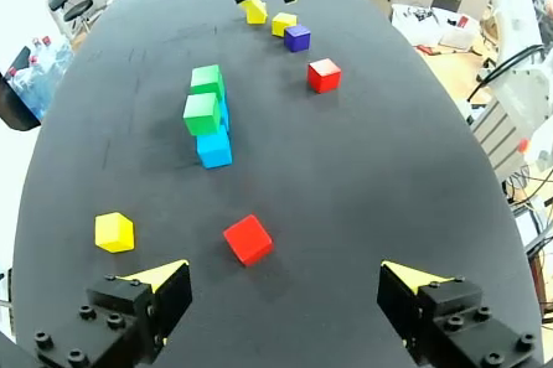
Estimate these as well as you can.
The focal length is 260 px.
For the blue cube at (215, 153), the width is thirty-three millimetres.
